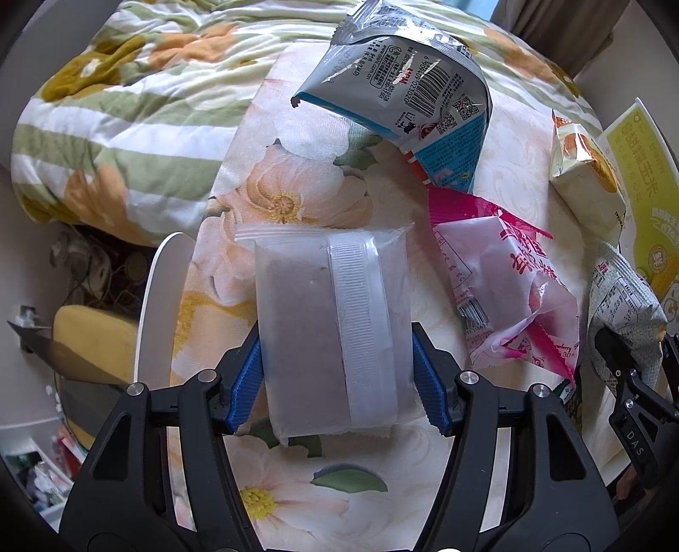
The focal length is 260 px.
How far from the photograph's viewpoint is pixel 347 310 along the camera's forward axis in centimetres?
9.8

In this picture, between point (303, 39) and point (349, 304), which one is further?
point (303, 39)

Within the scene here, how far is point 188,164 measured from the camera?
36.4 cm

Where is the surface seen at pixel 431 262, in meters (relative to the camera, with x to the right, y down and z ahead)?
(0.052, 0.002, 0.142)

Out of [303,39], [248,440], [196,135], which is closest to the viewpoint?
[248,440]

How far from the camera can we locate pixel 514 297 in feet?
0.310

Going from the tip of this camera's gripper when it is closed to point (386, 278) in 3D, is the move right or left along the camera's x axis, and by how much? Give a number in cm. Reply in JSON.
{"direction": "right", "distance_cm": 1.9}

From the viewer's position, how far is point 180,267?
0.109 meters

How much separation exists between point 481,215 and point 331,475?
0.160 m

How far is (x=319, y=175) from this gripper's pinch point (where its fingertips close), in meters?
0.086

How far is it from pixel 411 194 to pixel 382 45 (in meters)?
0.088

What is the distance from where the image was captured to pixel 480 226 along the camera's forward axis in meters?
0.111

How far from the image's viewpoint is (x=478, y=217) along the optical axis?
0.380 ft

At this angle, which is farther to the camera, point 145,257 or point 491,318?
point 145,257

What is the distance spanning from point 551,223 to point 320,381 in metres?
0.208

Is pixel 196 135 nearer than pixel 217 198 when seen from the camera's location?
No

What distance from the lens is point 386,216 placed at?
0.478 ft

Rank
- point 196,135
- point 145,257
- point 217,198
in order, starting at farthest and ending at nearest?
point 145,257 → point 196,135 → point 217,198

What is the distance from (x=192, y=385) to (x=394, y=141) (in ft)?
0.442

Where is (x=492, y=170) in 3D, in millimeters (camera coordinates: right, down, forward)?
(115, -67, 165)

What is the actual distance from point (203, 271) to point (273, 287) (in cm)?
4.9

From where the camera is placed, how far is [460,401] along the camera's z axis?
2.61 inches

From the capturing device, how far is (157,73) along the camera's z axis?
1.247ft

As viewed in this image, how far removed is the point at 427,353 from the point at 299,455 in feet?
0.297

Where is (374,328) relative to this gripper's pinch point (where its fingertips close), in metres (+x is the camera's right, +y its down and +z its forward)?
(0.013, -0.009, -0.034)

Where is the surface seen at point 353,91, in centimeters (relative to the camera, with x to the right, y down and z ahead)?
(0.6, -7.2, 9.6)

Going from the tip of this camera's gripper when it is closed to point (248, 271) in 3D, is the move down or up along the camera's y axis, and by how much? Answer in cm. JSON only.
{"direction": "up", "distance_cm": 2.9}
